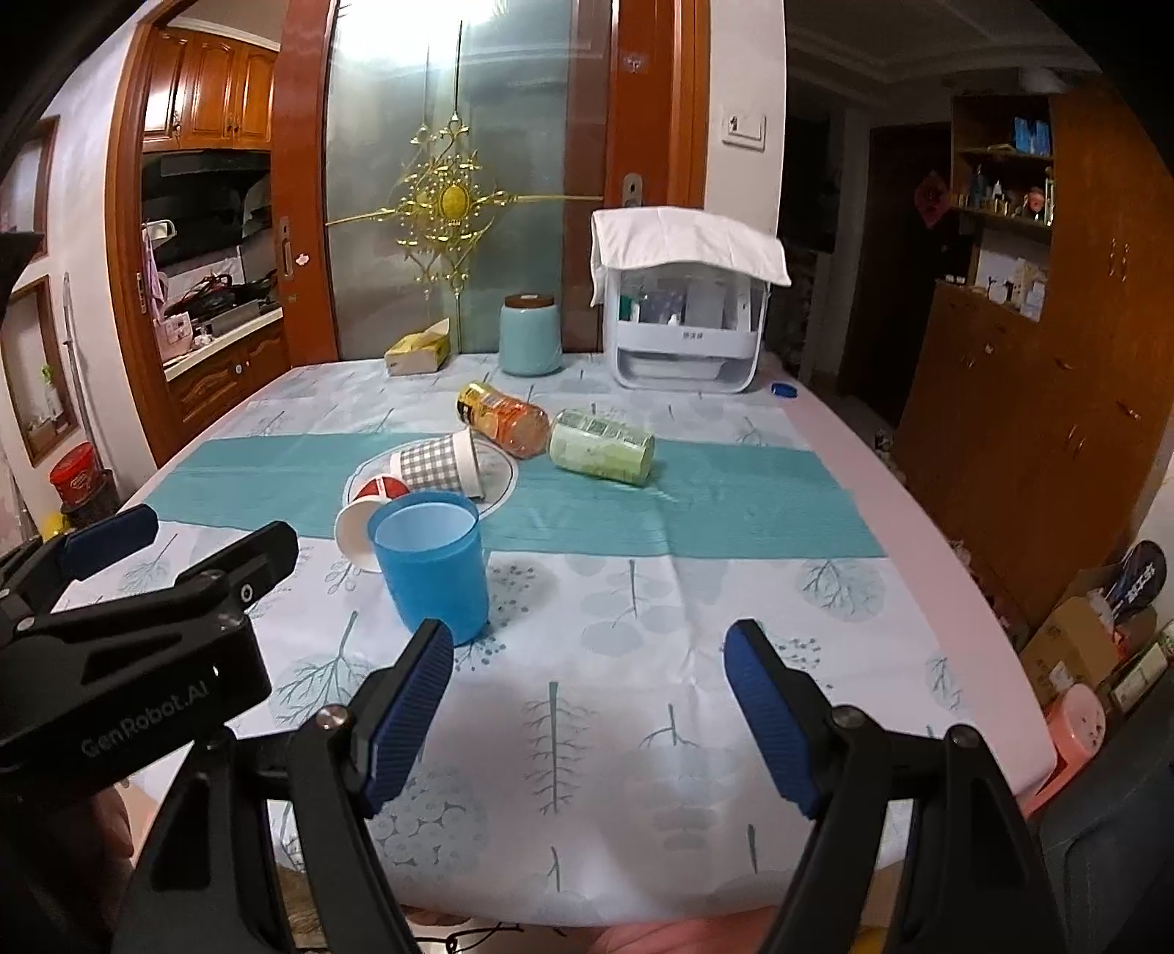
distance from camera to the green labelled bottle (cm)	46.5
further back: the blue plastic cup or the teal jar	teal jar
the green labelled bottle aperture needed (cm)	6.1
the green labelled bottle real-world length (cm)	11.1
